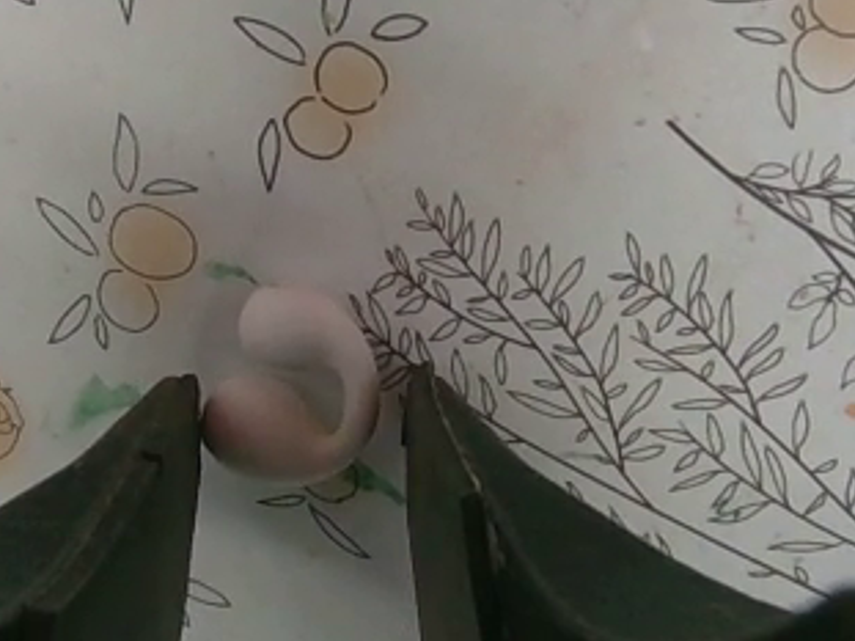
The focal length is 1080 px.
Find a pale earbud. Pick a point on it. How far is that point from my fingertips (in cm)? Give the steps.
Where the fingertips would meet: at (301, 401), depth ≈ 14.9 cm
Pale earbud: at (259, 427), depth ≈ 15.1 cm
Forward = object depth - fingertip depth = 15.1 - 14.9 = 0.2 cm
Right of the fingertips ≈ -0.6 cm
Down from the fingertips ≈ 0.4 cm
Distance = √(forward² + right² + down²) = √(0.2² + (-0.6)² + 0.4²) = 0.7 cm
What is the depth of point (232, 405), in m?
0.15
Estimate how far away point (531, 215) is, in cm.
14.1
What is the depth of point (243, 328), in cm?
15.2
